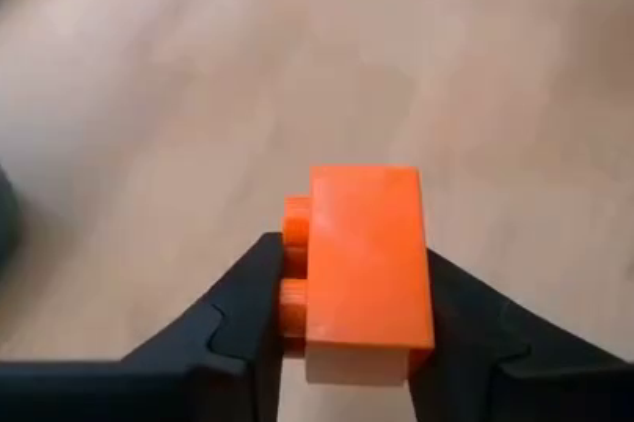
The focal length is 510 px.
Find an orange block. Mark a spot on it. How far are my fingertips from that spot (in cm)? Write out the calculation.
Where the fingertips would meet: pixel (335, 266), depth ≈ 11.0 cm
Orange block: pixel (366, 275), depth ≈ 8.1 cm
Ahead = object depth - fingertip depth = 8.1 - 11.0 = -2.9 cm
Right of the fingertips ≈ 0.2 cm
Down from the fingertips ≈ -0.4 cm
Distance = √(ahead² + right² + down²) = √((-2.9)² + 0.2² + (-0.4)²) = 2.9 cm
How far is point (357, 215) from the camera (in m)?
0.086
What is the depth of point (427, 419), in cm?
8.3
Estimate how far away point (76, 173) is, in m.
0.200
